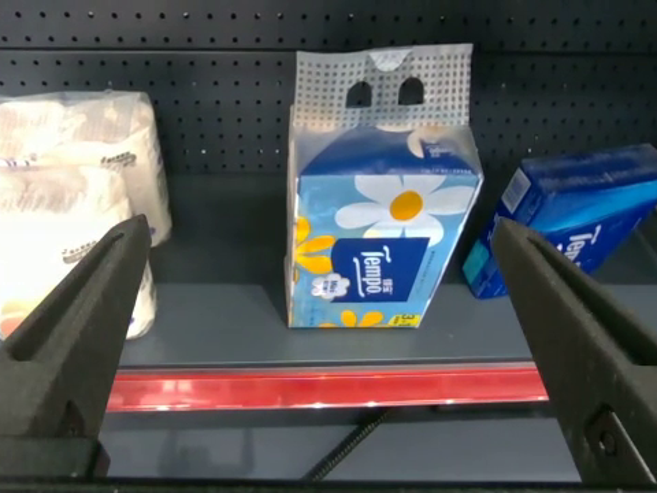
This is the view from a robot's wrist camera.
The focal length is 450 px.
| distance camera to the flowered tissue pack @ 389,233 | 36.2 centimeters |
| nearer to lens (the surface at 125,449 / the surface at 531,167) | The surface at 531,167 |
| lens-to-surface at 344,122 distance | 34.2 centimeters |
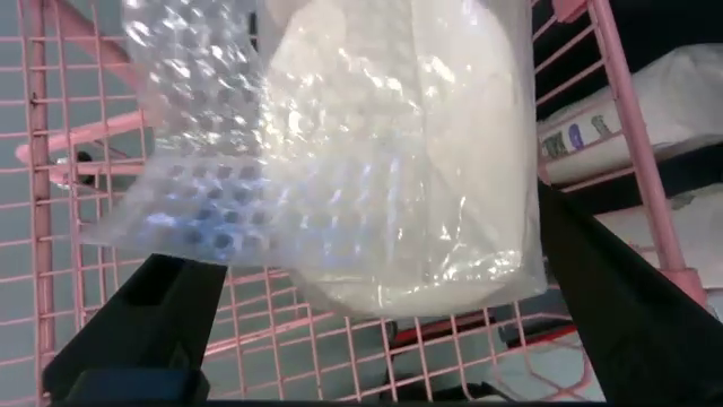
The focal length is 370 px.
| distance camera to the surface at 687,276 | 16.7 centimeters |
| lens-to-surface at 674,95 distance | 26.6 centimeters |
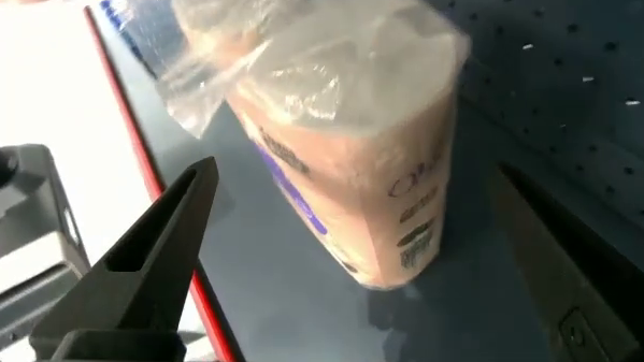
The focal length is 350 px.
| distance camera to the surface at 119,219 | 51.2 centimeters |
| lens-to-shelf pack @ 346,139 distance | 11.1 centimeters |
